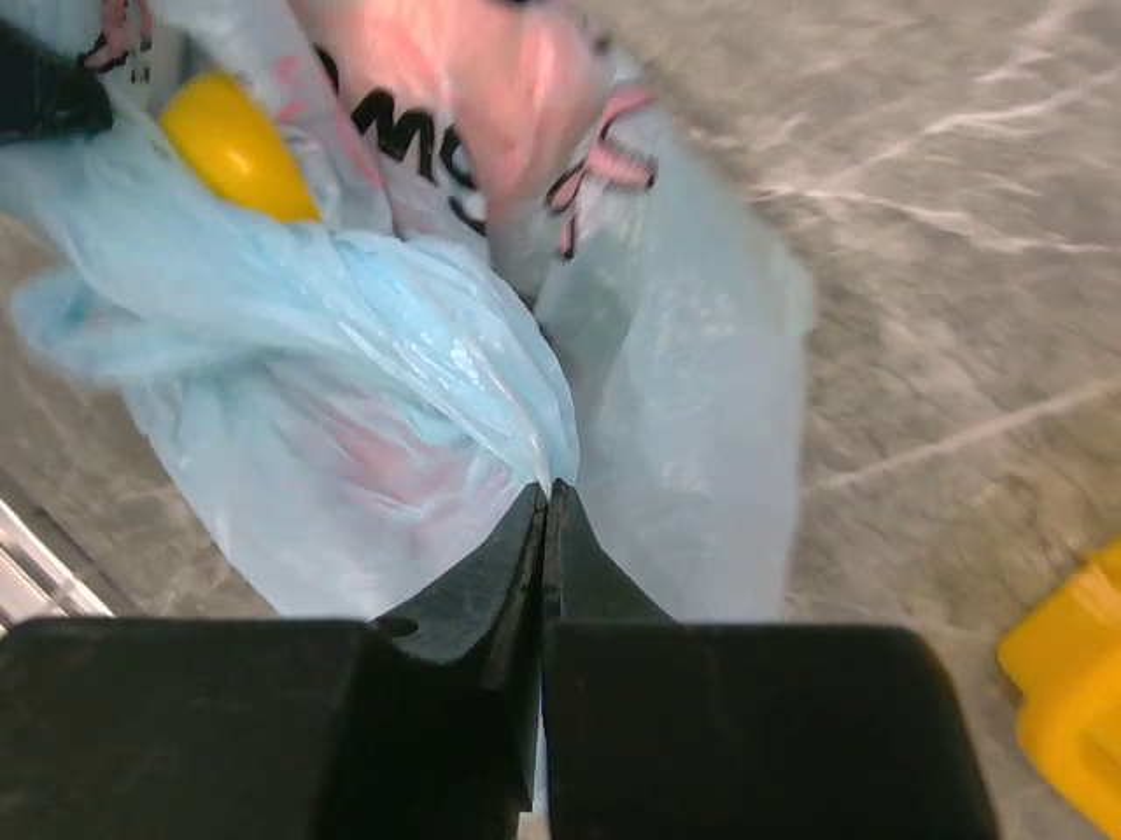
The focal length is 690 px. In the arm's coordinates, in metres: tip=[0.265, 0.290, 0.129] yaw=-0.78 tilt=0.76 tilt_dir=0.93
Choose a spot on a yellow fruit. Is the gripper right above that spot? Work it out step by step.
Yellow fruit: at (237, 142)
Spot straight below the gripper: (587, 450)
Error right in the image ~ -0.090 m
Error up in the image ~ 0.088 m
Image right, in the arm's axes = (cos(yaw), sin(yaw)) = (cos(-0.78), sin(-0.78)) = (0.711, -0.703)
Image up, in the arm's axes = (-sin(yaw), cos(yaw)) = (0.703, 0.711)
Move = error right * image right + error up * image up = -0.090 * (0.711, -0.703) + 0.088 * (0.703, 0.711) = (-0.002, 0.126) m
New position = tip + move = (0.265, 0.290) + (-0.002, 0.126) = (0.263, 0.416) m
Length of the move = sqrt((-0.002)**2 + 0.126**2) = 0.126 m
Lined up (within 0.02 m)? 0.126 >= 0.02, so no
